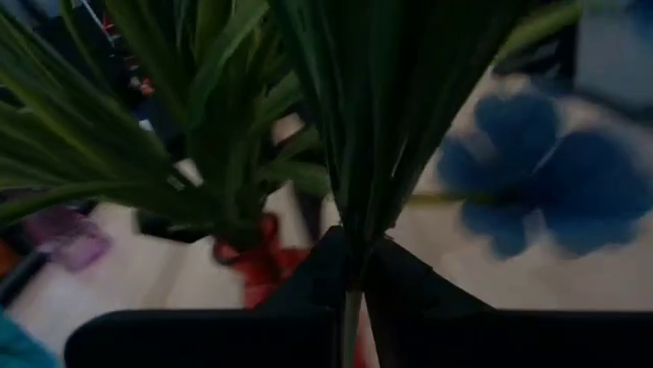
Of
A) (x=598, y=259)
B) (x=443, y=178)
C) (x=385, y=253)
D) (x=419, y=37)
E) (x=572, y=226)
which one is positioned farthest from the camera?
(x=443, y=178)

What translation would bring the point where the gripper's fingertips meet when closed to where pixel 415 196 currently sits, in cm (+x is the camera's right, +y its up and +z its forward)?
(7.1, 1.0, 19.8)

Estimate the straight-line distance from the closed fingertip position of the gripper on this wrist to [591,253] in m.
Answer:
0.183

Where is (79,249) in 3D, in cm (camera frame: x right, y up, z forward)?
(-33.5, -8.5, 43.8)

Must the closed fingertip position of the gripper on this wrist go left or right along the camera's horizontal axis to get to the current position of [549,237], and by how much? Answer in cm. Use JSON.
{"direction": "right", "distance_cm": 14.1}

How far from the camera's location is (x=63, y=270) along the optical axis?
0.461 m

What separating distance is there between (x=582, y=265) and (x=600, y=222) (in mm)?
41

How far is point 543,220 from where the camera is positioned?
23.7cm

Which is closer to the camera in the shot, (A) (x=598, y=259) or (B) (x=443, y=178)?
(A) (x=598, y=259)

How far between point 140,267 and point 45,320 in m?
0.118

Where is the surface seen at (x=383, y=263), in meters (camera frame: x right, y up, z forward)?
(0.013, -0.019, 0.080)

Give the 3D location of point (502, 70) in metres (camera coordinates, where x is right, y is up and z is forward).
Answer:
(0.231, 0.155, 0.436)

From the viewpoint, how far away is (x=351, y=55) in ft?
0.209

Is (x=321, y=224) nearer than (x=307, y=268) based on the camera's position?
No

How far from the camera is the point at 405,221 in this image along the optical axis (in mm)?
287

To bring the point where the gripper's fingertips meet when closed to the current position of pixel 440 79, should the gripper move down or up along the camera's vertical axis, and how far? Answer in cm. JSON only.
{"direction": "up", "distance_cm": 3.9}

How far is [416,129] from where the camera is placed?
0.220 ft

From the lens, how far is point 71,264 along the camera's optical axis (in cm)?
43.9

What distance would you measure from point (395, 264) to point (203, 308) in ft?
0.881

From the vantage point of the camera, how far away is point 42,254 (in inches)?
19.92

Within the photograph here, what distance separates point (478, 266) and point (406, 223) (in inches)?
2.85

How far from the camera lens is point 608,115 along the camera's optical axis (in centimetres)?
29.7

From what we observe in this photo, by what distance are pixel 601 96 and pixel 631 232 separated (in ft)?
0.596

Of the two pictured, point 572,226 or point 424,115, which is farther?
point 572,226

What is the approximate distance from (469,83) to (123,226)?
56.5cm

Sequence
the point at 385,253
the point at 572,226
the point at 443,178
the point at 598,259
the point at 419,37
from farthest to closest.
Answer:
the point at 443,178 > the point at 572,226 > the point at 598,259 > the point at 385,253 > the point at 419,37

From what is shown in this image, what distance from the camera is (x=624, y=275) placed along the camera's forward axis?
18.7 cm
